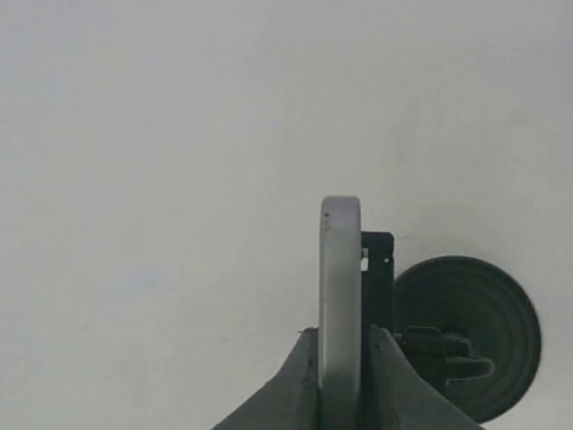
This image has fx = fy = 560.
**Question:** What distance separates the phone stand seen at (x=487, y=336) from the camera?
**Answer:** ~35.3 centimetres

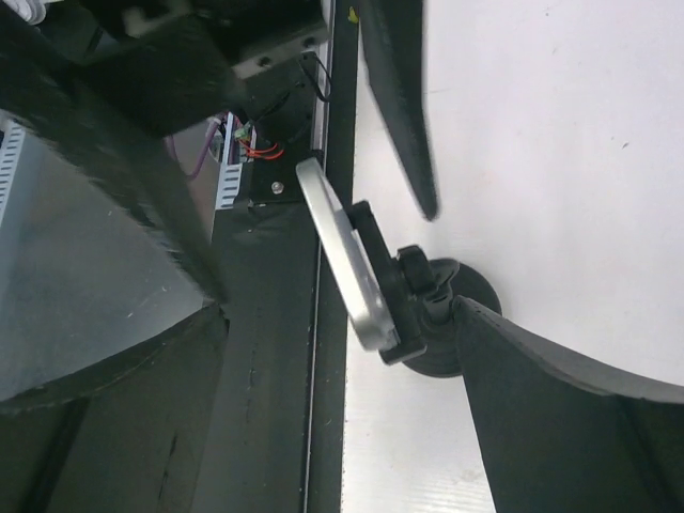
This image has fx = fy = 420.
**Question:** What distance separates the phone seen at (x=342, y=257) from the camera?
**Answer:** ~13.4 centimetres

